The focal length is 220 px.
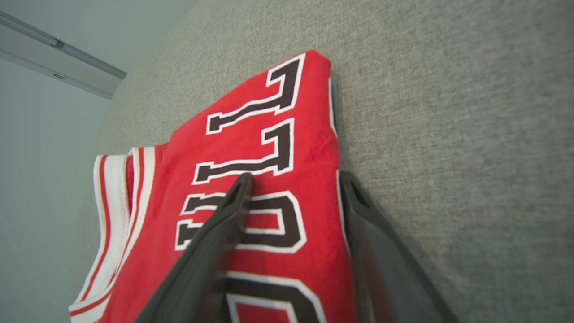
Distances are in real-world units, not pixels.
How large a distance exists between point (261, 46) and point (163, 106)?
0.486 ft

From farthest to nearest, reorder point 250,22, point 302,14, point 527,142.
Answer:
point 250,22 > point 302,14 > point 527,142

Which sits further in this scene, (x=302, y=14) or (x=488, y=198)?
(x=302, y=14)

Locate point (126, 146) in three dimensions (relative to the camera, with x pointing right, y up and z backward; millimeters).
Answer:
(-214, 17, -289)

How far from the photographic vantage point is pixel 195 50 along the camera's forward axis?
0.226 meters

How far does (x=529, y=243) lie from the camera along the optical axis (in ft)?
0.203

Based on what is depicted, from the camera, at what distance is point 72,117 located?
0.724 m

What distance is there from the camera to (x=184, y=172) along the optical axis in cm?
13.4

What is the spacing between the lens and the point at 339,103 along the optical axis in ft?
0.355

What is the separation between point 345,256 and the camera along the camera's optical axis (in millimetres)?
79

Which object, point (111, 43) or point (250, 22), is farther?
point (111, 43)

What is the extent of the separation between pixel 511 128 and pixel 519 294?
0.051 m

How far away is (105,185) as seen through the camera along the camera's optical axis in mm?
162

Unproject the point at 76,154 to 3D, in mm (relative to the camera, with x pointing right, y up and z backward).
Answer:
(-713, 15, -720)

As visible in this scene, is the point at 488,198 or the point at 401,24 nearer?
the point at 488,198

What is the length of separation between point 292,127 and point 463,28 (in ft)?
0.254

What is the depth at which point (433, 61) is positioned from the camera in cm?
8.7

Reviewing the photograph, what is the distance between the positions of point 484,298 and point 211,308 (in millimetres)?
84

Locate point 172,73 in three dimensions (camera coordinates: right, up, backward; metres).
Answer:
(-0.130, 0.098, -0.248)

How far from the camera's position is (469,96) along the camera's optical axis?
0.256ft

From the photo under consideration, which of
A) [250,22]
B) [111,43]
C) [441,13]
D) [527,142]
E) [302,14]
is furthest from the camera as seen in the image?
[111,43]

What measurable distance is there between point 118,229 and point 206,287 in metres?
0.140
